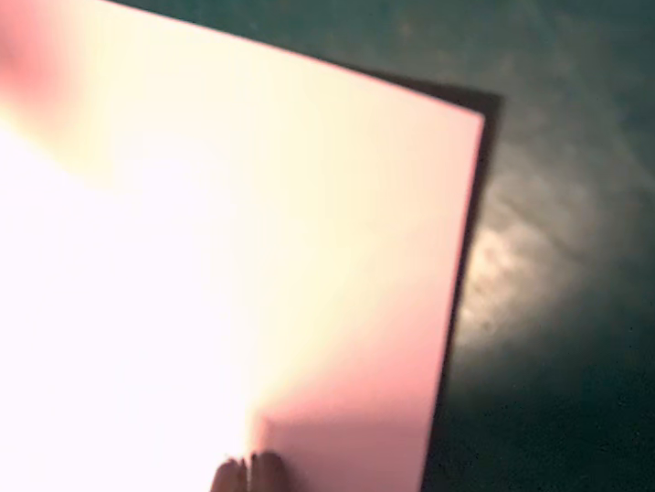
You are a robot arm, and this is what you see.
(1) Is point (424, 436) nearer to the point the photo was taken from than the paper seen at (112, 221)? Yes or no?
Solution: Yes.
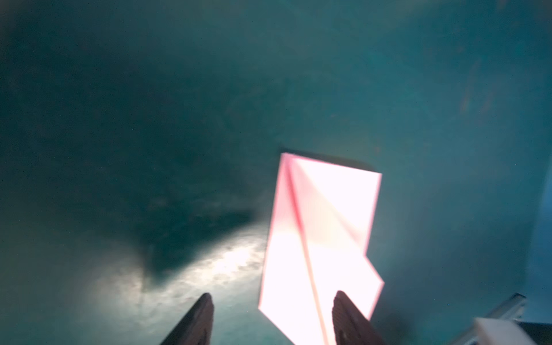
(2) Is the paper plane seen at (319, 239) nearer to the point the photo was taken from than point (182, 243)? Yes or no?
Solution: No.
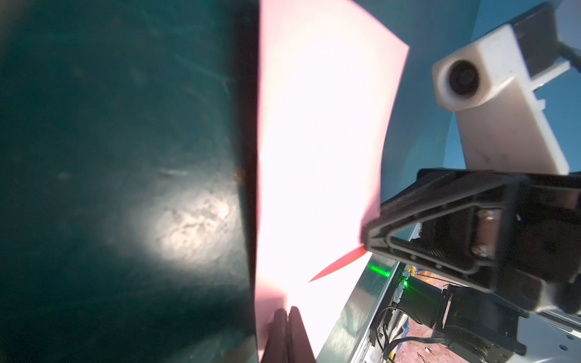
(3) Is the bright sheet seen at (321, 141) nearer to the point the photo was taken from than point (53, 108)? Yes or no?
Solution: No.
